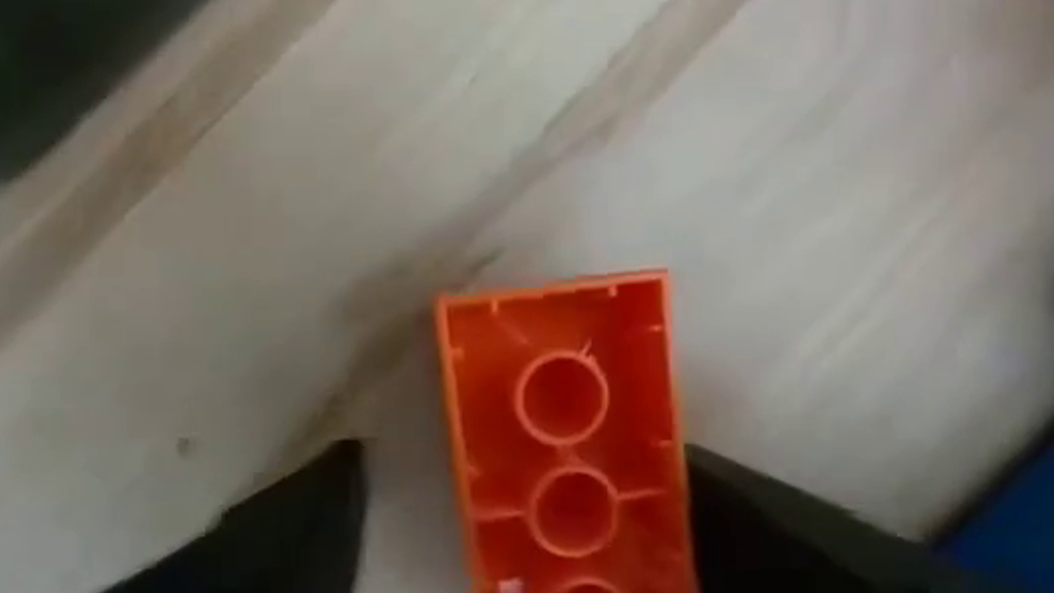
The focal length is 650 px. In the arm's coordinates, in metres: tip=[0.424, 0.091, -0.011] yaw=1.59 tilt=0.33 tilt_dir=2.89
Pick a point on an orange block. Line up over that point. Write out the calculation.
Orange block: pixel (568, 489)
Where the gripper would land: (510, 465)
Gap right in the image ≈ 0.001 m
Gap up in the image ≈ 0.003 m
Image right, in the arm's axes = (cos(yaw), sin(yaw)) = (cos(1.59), sin(1.59)) = (-0.019, 1.000)
Image up, in the arm's axes = (-sin(yaw), cos(yaw)) = (-1.000, -0.019)
Move = gap right × image right + gap up × image up = 0.001 × (-0.019, 1.000) + 0.003 × (-1.000, -0.019) = (-0.003, 0.001) m
Target = tip + move = (0.424, 0.091) + (-0.003, 0.001) = (0.421, 0.092) m
Distance to move = √((-0.003)² + 0.001²) = 0.003 m
Already lined up (within 0.02 m)? 0.003 < 0.02, so yes
